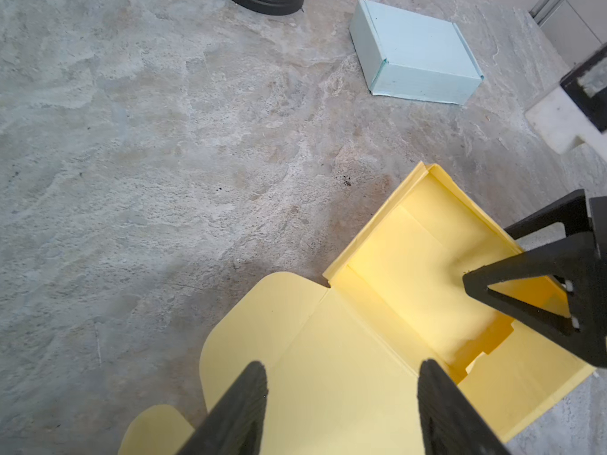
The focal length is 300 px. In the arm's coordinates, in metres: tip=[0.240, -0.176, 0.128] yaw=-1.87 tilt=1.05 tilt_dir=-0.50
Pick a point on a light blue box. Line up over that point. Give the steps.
Light blue box: pixel (417, 62)
Spot straight below the gripper: (276, 389)
Offset right in the picture: about 0.126 m
Offset up in the picture: about 0.310 m
Picture right, in the arm's axes = (cos(yaw), sin(yaw)) = (cos(-1.87), sin(-1.87)) = (-0.295, -0.956)
Picture up, in the arm's axes = (-sin(yaw), cos(yaw)) = (0.956, -0.295)
Move = offset right * picture right + offset up * picture up = 0.126 * (-0.295, -0.956) + 0.310 * (0.956, -0.295) = (0.259, -0.212) m
New position = tip + move = (0.240, -0.176) + (0.259, -0.212) = (0.499, -0.388) m
Distance to move = sqrt(0.259^2 + (-0.212)^2) = 0.335 m
Lined up before moving (within 0.02 m)? 0.335 >= 0.02, so no
